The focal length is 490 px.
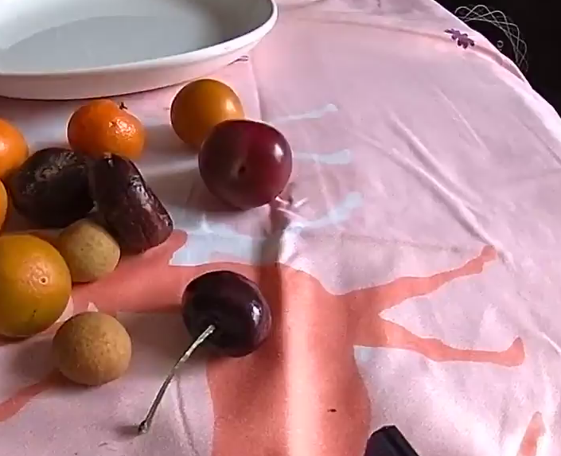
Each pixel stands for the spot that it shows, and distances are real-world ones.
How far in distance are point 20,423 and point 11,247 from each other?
0.06 m

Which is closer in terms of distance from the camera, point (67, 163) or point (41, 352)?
point (41, 352)

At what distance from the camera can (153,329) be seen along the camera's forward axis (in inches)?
6.58

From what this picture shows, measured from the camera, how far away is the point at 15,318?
142 millimetres

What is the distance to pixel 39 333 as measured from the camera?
152mm

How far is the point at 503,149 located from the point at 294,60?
0.513ft

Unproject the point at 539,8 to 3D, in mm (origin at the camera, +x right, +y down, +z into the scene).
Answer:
(1136, -934, 1714)

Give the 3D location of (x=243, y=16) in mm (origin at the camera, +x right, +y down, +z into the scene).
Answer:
(-22, -167, 362)

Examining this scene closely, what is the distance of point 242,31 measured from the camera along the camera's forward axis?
34.6 centimetres

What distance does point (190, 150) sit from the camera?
0.25 metres

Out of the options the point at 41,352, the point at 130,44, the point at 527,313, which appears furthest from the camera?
the point at 130,44

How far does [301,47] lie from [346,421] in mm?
291

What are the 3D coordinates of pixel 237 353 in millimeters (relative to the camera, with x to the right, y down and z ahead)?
(-13, 41, 156)

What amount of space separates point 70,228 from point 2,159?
0.06 m

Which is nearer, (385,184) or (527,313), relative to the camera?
(527,313)

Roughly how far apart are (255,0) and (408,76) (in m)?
0.13

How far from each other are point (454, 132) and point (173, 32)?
0.22m

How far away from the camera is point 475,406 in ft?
0.53

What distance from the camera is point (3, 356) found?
0.15 m

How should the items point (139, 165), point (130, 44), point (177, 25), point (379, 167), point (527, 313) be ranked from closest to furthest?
1. point (527, 313)
2. point (139, 165)
3. point (379, 167)
4. point (130, 44)
5. point (177, 25)

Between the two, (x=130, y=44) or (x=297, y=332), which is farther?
(x=130, y=44)

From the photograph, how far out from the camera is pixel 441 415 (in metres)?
0.16

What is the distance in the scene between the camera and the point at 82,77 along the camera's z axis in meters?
0.24
